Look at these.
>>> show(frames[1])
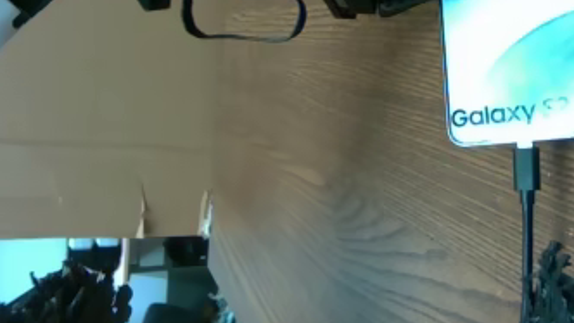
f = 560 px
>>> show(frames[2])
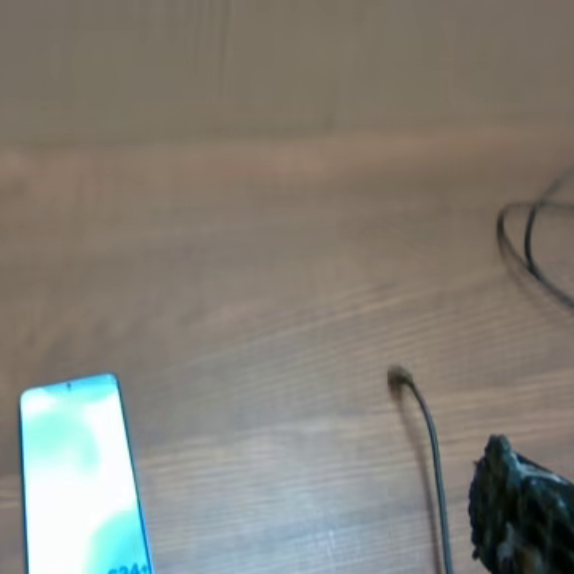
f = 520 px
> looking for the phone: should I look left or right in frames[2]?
Left
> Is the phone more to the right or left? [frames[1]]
Right
